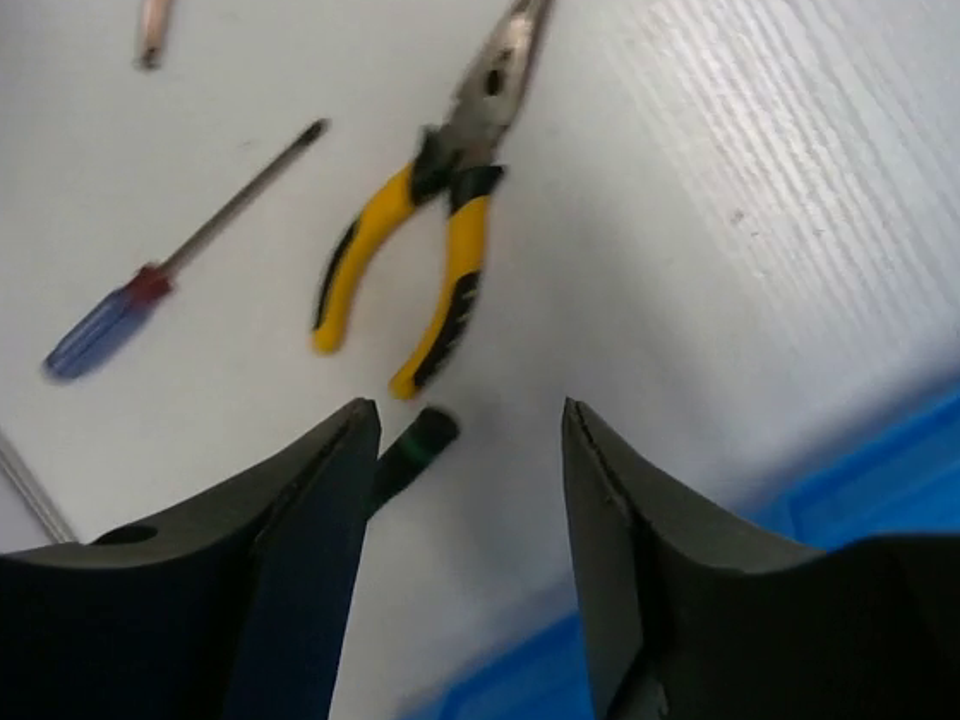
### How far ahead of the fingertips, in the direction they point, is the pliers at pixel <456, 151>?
12.1 centimetres.

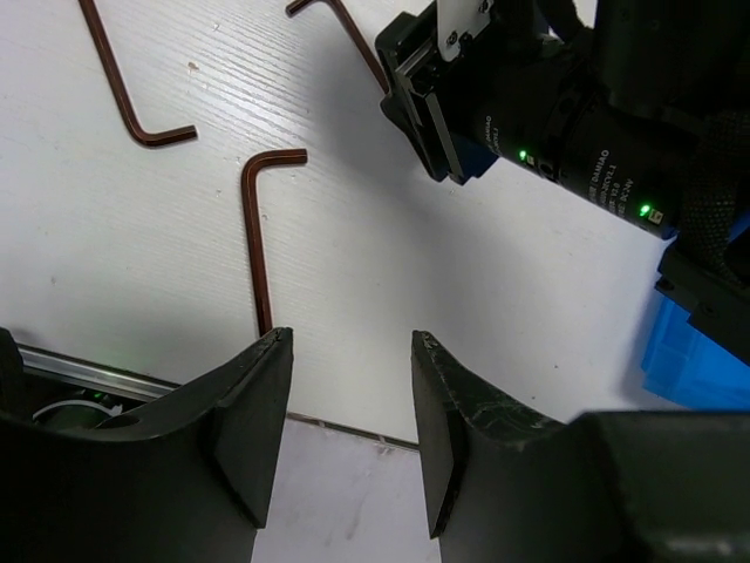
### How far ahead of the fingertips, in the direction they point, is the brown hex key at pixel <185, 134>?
18.1 centimetres.

